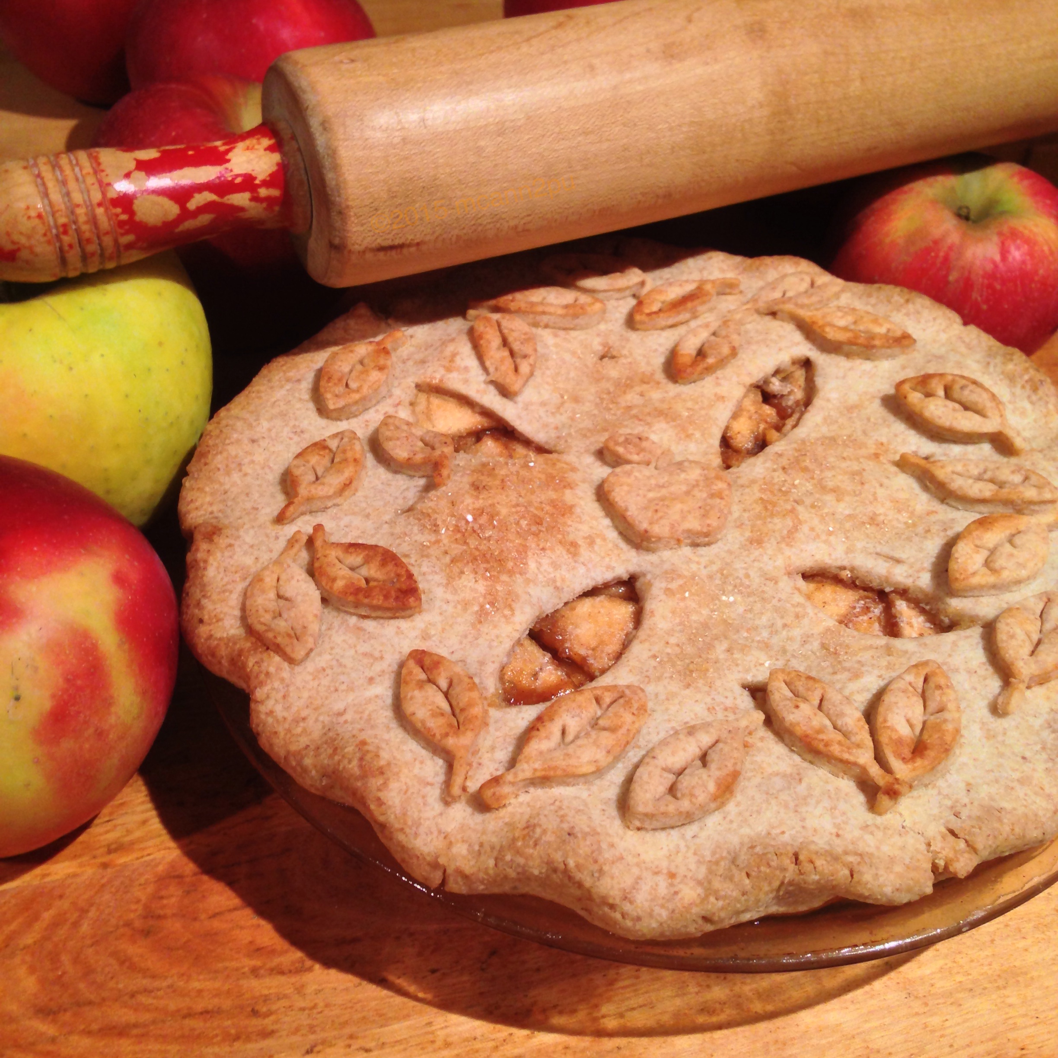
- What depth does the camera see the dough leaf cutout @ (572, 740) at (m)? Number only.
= 0.382
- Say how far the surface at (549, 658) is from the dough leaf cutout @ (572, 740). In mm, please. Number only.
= 36
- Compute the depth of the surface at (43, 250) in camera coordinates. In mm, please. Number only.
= 421
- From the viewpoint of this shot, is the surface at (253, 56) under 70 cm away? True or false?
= True
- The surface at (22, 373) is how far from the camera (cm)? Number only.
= 42.7
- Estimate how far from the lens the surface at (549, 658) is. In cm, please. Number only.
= 41.2
